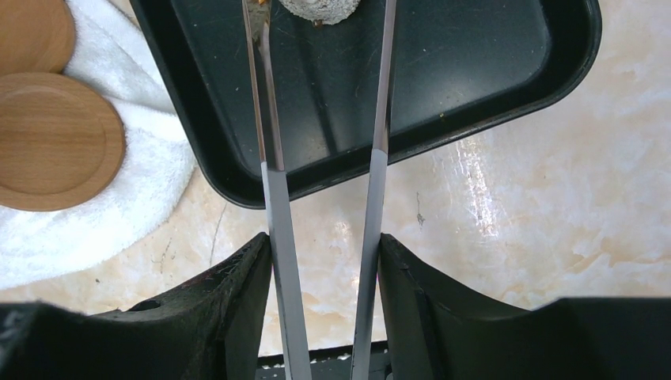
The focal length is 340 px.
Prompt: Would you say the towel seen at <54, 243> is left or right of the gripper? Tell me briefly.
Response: Left, no doubt.

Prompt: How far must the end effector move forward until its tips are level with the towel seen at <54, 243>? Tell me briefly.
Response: 46 mm.

